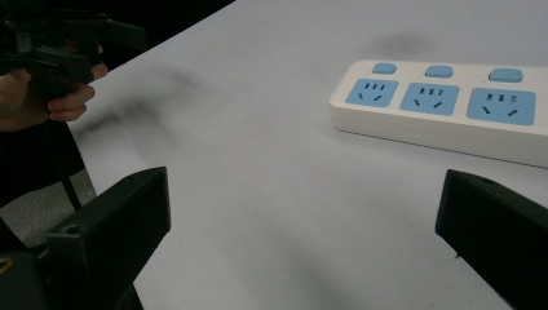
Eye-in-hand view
I need to know which of the spot at (x=343, y=193) and the spot at (x=47, y=203) is farther from the camera.
Answer: the spot at (x=47, y=203)
Estimate the distance from the camera to the strip seen at (x=445, y=109).
Answer: 193 mm
What distance separates the spot at (x=193, y=40) from the camera?
Answer: 504 mm
Which one is less deep in the scene, the spot at (x=114, y=159) or the spot at (x=109, y=238)?
Answer: the spot at (x=109, y=238)
Which of these two is further from the camera: the spot at (x=502, y=34), the spot at (x=308, y=180)?
Answer: the spot at (x=502, y=34)
